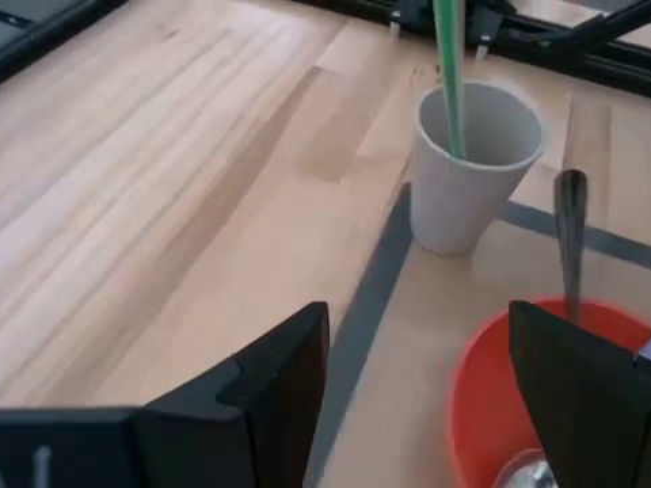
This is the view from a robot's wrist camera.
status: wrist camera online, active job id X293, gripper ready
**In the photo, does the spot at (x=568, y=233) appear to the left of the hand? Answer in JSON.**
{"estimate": false}

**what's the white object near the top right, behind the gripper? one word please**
cup

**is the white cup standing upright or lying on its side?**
standing upright

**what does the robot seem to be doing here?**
handling items in the red bowl

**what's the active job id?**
X293

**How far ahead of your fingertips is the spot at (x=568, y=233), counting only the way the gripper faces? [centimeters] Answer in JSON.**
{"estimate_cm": 14}

